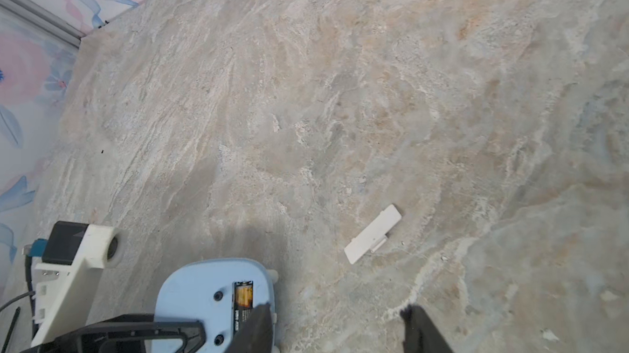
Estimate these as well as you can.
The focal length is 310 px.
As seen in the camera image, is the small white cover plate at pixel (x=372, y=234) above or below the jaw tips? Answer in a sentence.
In the camera image, the small white cover plate at pixel (x=372, y=234) is above the jaw tips.

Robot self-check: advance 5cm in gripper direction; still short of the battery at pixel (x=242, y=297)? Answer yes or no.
Yes

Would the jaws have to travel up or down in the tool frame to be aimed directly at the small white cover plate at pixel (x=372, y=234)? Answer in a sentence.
Shift down.

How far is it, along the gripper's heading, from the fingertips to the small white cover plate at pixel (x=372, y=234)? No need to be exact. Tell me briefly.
15cm forward.

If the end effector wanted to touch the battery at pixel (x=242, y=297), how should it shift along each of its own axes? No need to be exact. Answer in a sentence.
Shift 8cm to the left, 13cm down and 11cm forward.

